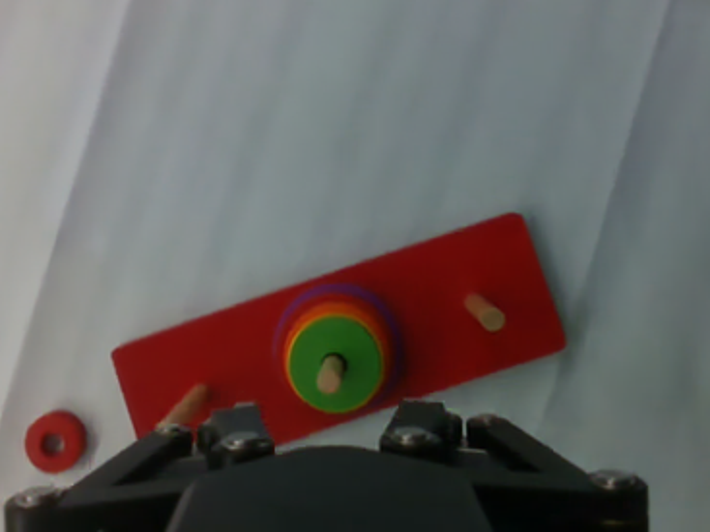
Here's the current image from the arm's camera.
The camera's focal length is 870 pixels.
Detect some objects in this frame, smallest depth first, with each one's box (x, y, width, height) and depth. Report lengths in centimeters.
- green ring: [288, 315, 95, 99]; 32.4 cm
- red wooden peg board: [112, 215, 453, 228]; 35.6 cm
- small red ring: [25, 410, 62, 64]; 36.4 cm

